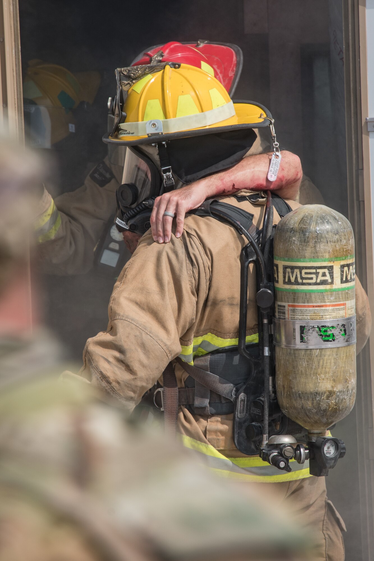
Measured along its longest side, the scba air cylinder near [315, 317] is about 0.43 meters.
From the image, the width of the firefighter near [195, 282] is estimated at 0.48 meters.
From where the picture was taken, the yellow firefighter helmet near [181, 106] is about 1.67 meters away.
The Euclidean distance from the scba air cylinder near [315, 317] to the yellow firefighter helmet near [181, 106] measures 0.52 meters.
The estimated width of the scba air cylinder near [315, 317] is 0.15 meters.
